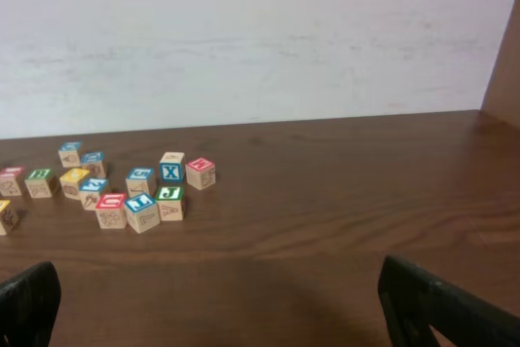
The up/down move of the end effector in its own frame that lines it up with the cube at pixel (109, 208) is 11.3 cm down.
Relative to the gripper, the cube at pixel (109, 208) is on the left.
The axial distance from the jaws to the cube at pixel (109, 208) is 23.8 cm.
